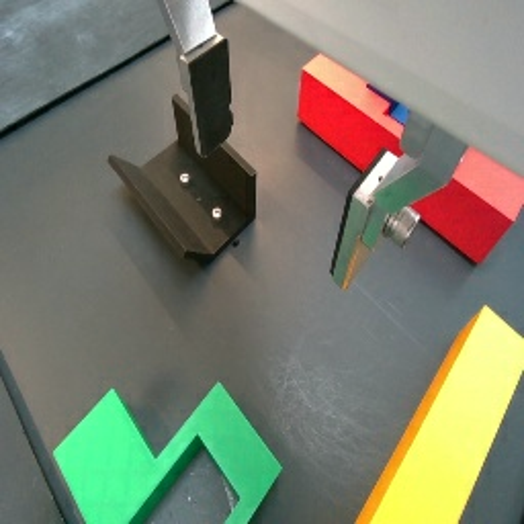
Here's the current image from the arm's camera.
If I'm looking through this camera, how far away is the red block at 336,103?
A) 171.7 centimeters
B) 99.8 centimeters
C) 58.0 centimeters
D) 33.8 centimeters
D)
